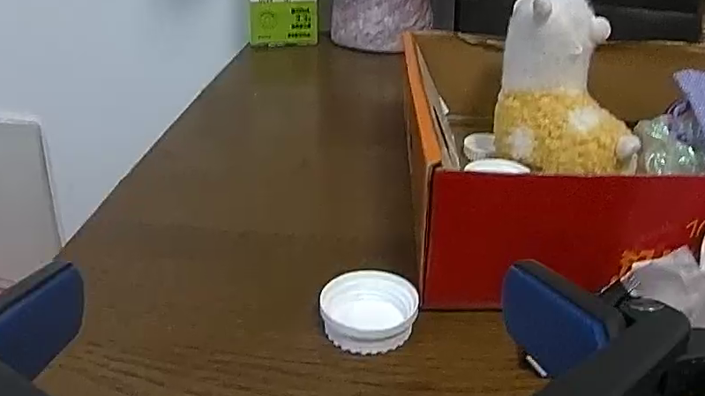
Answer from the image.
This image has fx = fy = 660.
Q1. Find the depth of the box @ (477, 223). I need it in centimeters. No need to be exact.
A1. That's 26 centimeters.

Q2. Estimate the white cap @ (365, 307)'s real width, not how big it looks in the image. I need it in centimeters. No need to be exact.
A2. roughly 4 centimeters

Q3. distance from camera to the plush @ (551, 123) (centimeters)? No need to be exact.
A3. 36 centimeters.

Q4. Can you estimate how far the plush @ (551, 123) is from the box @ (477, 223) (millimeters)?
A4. I'd say 128 millimeters.

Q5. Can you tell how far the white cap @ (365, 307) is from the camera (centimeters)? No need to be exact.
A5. Depth: 26 centimeters.

